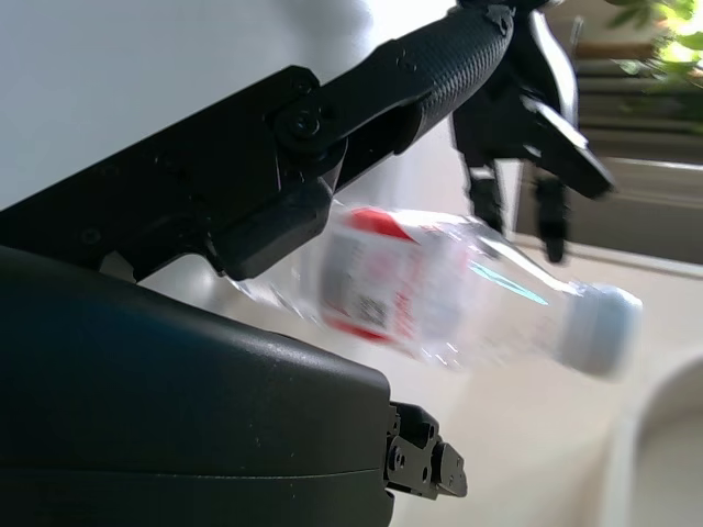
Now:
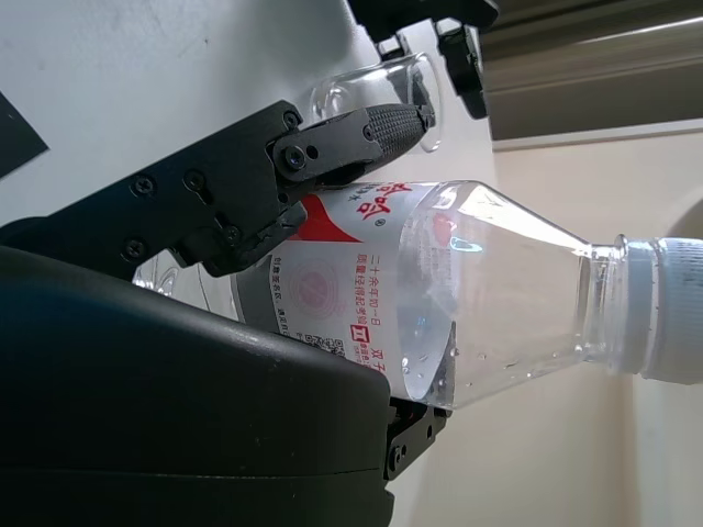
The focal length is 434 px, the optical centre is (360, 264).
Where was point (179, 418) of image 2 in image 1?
on the gripper
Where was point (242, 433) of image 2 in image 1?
on the gripper
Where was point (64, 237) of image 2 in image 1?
on the gripper
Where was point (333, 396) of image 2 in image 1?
on the gripper
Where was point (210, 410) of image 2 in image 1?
on the gripper
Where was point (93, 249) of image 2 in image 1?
on the gripper
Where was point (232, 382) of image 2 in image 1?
on the gripper
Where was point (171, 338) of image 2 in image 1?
on the gripper
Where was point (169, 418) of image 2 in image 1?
on the gripper
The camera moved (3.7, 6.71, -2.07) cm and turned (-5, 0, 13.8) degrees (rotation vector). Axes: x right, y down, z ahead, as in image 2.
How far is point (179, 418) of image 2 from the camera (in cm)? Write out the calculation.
Match in image 1: it moves with the camera, so can't triangulate
Estimated depth ≈ 5.6 cm
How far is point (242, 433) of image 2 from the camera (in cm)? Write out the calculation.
Match in image 1: it moves with the camera, so can't triangulate
Estimated depth ≈ 6.2 cm
